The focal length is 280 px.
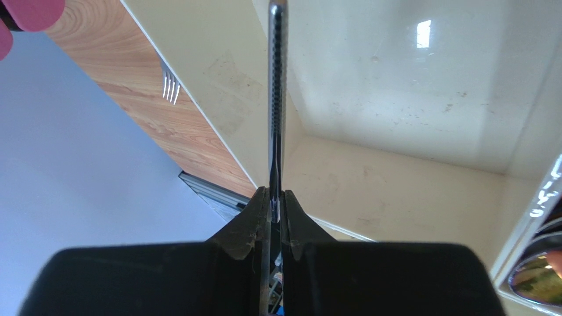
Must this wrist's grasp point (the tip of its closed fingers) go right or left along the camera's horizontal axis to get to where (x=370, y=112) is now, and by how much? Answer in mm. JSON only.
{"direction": "right", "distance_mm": 63}

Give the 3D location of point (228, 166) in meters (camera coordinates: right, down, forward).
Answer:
(-0.079, 0.014, 0.457)

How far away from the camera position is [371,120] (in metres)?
0.19

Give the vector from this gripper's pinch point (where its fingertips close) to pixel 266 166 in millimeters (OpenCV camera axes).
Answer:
(-8, -10, 65)

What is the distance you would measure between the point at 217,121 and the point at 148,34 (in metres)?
0.06

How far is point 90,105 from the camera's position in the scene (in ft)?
1.75

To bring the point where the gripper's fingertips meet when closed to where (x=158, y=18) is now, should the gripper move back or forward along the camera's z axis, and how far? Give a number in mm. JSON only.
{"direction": "back", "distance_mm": 27}

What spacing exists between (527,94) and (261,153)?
15.0 centimetres

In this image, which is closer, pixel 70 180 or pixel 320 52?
pixel 320 52

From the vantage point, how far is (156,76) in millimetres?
331

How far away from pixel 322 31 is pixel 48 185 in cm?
59.2

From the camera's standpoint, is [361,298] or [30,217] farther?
[30,217]

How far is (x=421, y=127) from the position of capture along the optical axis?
0.17 m

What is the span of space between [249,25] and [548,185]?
0.15 metres

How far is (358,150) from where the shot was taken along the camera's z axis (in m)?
0.22

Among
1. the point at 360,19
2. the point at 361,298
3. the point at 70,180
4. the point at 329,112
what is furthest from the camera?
the point at 70,180

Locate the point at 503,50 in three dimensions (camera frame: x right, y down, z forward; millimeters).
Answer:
(95, -45, 118)

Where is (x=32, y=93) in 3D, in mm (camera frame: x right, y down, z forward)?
(-410, -107, 469)

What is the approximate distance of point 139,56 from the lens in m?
0.31

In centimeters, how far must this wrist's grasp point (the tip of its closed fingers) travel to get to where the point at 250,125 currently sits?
5.9

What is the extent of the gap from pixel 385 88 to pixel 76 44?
0.42 m

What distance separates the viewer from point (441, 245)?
34mm

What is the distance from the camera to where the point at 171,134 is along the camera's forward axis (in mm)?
485

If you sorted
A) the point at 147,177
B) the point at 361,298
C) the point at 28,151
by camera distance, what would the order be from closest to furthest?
the point at 361,298 < the point at 28,151 < the point at 147,177

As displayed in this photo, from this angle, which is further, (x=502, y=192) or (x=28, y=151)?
(x=28, y=151)

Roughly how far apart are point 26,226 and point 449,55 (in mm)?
681

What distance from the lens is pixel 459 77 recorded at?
5.37 inches
